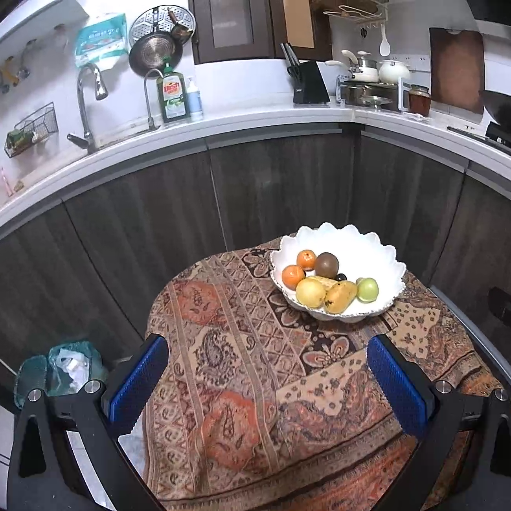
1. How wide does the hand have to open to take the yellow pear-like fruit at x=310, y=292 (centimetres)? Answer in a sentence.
The yellow pear-like fruit at x=310, y=292 is approximately 5.8 centimetres in width.
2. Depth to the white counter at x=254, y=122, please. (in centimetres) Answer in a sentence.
From where the picture was taken, the white counter at x=254, y=122 is about 50.3 centimetres away.
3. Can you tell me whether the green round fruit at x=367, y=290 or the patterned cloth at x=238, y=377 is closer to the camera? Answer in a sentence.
Looking at the green round fruit at x=367, y=290 and the patterned cloth at x=238, y=377, the camera sits closer to the patterned cloth.
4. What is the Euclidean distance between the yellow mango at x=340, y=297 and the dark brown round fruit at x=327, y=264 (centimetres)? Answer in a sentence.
distance from the yellow mango at x=340, y=297 to the dark brown round fruit at x=327, y=264 is roughly 8.7 centimetres
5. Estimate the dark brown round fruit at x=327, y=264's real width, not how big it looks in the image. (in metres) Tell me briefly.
The dark brown round fruit at x=327, y=264 measures 0.053 metres across.
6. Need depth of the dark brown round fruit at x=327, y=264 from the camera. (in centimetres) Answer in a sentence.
The dark brown round fruit at x=327, y=264 lies at roughly 48.9 centimetres from the camera.
